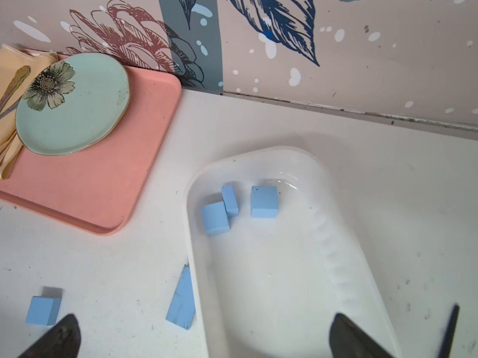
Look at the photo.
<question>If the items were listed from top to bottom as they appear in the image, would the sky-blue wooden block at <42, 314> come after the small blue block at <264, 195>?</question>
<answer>yes</answer>
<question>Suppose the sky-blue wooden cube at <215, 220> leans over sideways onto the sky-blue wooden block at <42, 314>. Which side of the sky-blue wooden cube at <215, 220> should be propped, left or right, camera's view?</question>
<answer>left</answer>
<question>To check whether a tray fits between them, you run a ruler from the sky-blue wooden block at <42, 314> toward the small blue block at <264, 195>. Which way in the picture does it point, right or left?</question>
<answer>right</answer>
